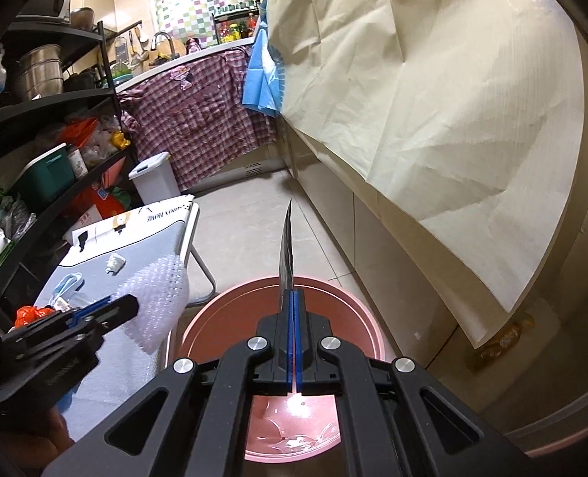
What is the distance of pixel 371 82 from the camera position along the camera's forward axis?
0.16m

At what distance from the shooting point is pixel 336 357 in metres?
0.07

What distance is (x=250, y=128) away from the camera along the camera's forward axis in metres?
1.15

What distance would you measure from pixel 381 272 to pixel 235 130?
1102 mm

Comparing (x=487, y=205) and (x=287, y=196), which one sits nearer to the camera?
(x=487, y=205)

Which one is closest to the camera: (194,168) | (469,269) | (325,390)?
(325,390)

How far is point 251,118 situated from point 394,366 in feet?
4.20

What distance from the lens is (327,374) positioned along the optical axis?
6.8 centimetres

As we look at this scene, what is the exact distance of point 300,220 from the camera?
3.130 feet

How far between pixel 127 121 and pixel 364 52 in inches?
51.17

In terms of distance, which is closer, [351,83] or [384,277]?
[351,83]

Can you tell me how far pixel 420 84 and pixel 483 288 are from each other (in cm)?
11.6

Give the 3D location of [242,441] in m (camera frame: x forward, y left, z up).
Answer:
(0.043, 0.013, -0.052)

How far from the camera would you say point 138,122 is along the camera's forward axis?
3.213ft

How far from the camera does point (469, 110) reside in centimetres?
6.9

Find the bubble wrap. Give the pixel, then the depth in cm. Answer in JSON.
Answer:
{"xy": [153, 299], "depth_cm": 17.1}

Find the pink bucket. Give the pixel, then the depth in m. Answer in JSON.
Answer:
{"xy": [223, 318], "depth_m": 0.328}

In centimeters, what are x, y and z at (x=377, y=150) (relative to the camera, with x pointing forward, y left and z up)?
(15.3, -6.0, 6.3)

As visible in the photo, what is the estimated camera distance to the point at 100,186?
0.81 meters

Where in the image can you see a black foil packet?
[286, 252]
